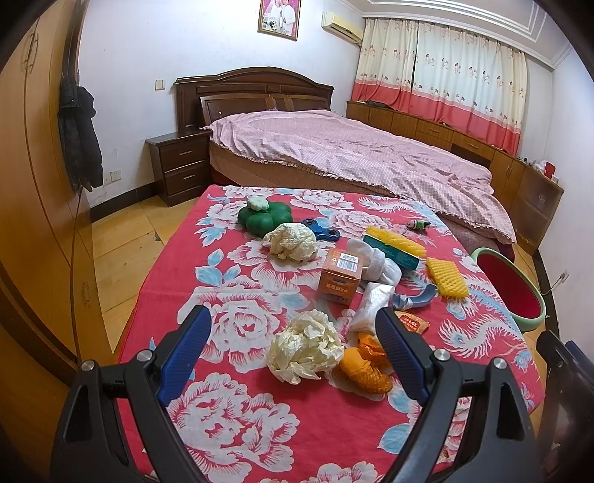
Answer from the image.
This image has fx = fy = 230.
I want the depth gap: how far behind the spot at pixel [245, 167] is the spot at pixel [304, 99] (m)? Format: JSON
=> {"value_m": 0.96}
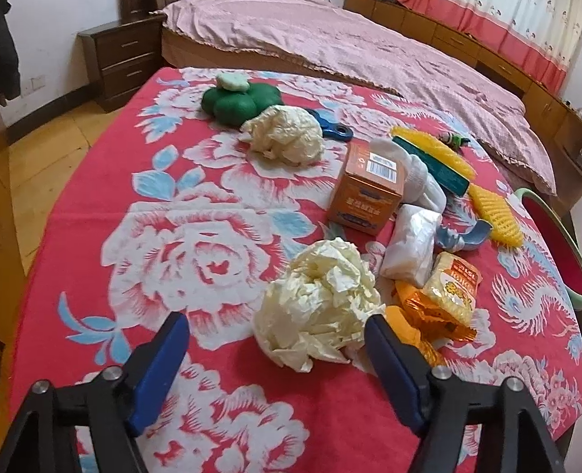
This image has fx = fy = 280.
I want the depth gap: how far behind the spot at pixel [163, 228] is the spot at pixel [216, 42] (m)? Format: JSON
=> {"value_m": 0.79}
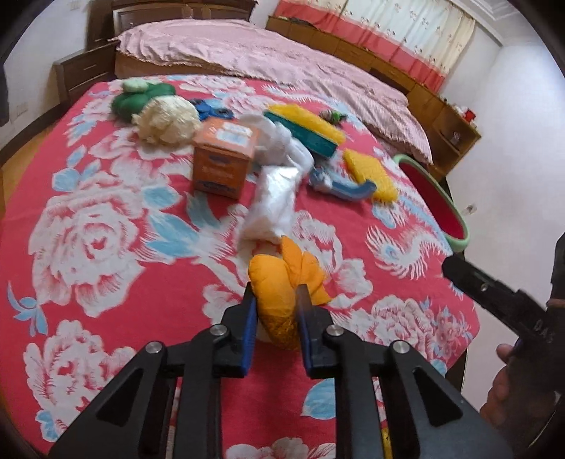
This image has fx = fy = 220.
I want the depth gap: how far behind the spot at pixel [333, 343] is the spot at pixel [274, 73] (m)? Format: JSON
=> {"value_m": 0.61}
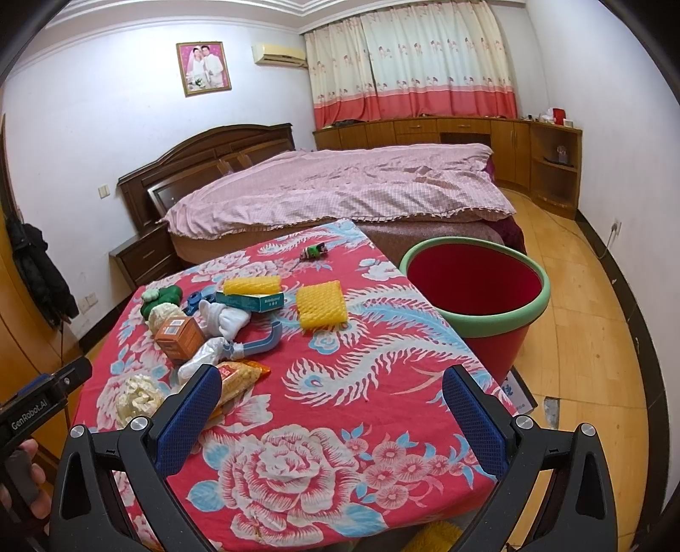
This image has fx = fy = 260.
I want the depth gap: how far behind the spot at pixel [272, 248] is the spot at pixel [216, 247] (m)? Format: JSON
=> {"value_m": 0.76}
